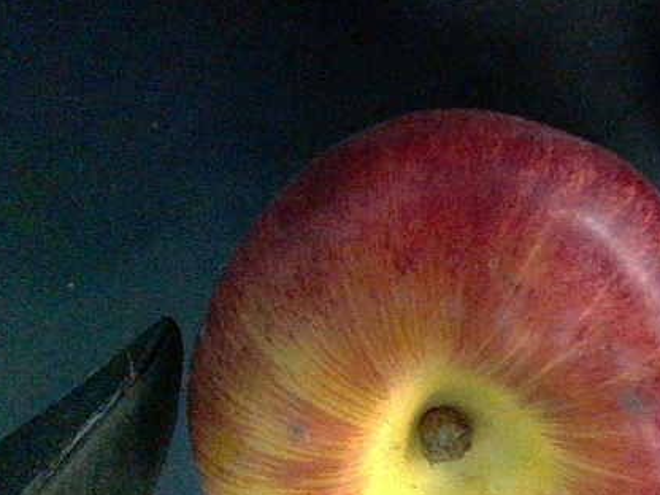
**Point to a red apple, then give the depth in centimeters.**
[518, 275], 6.7 centimetres

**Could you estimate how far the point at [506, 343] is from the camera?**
6.8 centimetres

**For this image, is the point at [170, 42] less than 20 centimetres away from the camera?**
Yes

